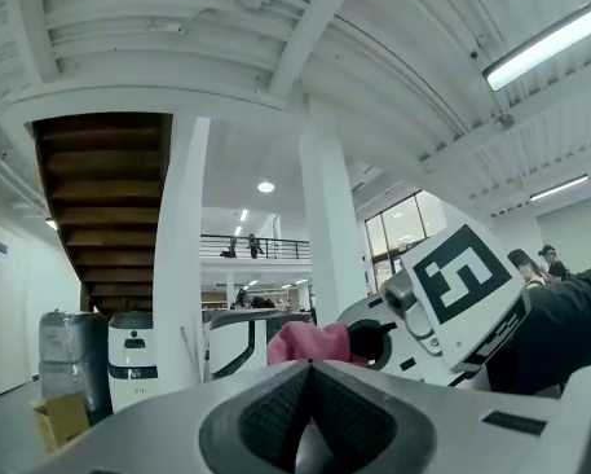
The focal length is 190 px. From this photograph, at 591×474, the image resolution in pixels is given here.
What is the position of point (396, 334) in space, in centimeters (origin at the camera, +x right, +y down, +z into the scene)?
(8.4, 8.0, 13.8)

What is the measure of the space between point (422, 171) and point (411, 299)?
258.8 cm

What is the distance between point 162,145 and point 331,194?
142.1 cm

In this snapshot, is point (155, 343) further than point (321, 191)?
No

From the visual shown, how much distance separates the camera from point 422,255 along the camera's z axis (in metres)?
0.130

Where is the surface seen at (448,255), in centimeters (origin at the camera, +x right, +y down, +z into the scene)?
(10.4, 1.0, 11.2)

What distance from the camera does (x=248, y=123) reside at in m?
1.365

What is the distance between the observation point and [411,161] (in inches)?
78.69

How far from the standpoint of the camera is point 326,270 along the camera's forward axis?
3.490ft

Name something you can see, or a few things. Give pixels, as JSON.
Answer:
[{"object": "dark stair", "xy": [102, 203]}]

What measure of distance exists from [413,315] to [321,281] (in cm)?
100.0

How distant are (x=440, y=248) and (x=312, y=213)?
1157 mm

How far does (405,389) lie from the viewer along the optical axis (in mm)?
57

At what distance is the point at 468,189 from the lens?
104.68 inches

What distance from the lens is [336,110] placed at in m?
1.557

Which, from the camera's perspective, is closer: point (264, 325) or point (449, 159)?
point (264, 325)

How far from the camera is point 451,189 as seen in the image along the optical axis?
2473 mm

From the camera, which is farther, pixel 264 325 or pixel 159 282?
pixel 264 325
